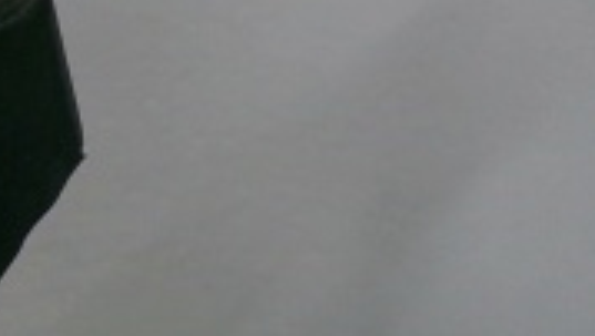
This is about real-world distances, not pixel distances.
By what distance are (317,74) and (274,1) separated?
25 mm

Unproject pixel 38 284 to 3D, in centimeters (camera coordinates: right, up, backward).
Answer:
(-5.8, -2.6, -17.7)

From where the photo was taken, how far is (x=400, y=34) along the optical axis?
0.196 meters

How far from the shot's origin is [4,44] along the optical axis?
0.080m

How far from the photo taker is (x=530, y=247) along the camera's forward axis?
178 millimetres

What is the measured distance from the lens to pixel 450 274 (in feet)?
0.578

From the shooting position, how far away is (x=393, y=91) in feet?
0.625

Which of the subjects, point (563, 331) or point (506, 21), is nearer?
point (563, 331)

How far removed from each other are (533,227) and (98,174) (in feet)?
0.356

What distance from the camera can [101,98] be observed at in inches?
7.52

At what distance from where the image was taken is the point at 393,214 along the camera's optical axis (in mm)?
181

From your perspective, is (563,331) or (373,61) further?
(373,61)

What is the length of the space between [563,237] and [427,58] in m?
0.059

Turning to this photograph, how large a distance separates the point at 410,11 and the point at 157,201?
8.4 cm

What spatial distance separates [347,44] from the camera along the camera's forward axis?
0.639 ft

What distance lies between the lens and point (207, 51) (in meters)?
0.195

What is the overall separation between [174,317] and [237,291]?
0.015 m

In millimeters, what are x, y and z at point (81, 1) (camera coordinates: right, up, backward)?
(-58, 45, -200)

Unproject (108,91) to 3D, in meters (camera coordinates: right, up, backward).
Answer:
(-0.048, 0.020, -0.192)

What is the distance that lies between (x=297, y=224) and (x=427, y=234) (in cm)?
3.2
